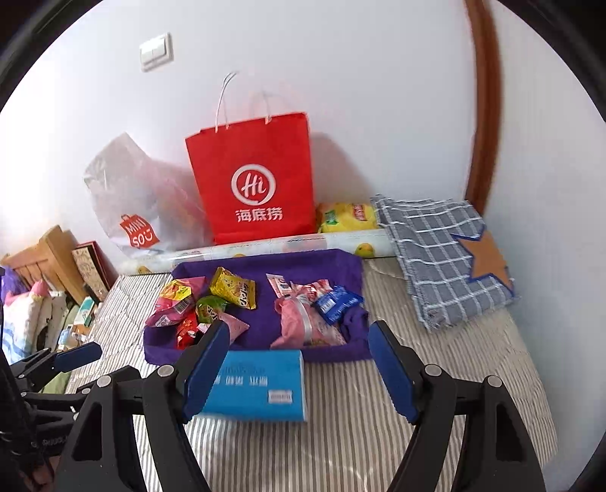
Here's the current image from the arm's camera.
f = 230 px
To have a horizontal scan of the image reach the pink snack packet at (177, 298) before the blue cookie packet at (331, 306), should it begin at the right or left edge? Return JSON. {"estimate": "left"}
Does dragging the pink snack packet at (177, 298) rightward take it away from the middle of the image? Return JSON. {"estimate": "no"}
